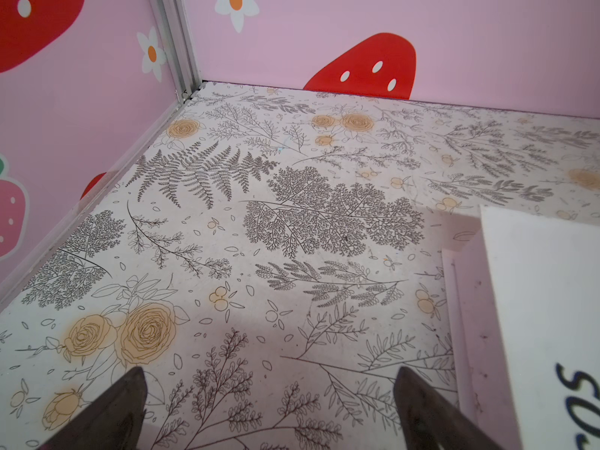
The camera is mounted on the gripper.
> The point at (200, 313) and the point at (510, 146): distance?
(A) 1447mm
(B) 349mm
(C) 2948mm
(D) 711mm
(B) 349mm
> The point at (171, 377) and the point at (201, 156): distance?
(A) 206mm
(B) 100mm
(A) 206mm
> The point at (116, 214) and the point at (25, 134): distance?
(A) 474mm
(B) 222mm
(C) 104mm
(C) 104mm
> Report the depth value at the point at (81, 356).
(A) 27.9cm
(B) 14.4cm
(B) 14.4cm
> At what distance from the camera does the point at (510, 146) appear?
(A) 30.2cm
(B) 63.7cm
(A) 30.2cm
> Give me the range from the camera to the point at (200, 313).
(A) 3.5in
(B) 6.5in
(B) 6.5in
